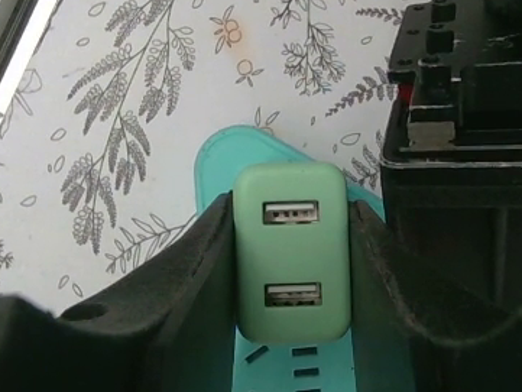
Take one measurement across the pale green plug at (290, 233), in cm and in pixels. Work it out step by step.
Physical size ≈ 4.0 cm
Endpoints: (289, 162), (294, 344)
Apparent size = sqrt((294 - 289)^2 + (344 - 162)^2) = 182 px
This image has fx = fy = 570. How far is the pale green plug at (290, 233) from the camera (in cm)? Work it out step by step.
Depth = focal length * physical size / apparent size = 570 * 4.0 / 182 = 12.5 cm
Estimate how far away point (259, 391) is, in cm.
17.0
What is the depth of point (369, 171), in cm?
22.0
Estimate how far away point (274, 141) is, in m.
0.187
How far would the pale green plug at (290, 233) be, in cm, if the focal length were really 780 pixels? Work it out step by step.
Depth = focal length * physical size / apparent size = 780 * 4.0 / 182 = 17.1 cm
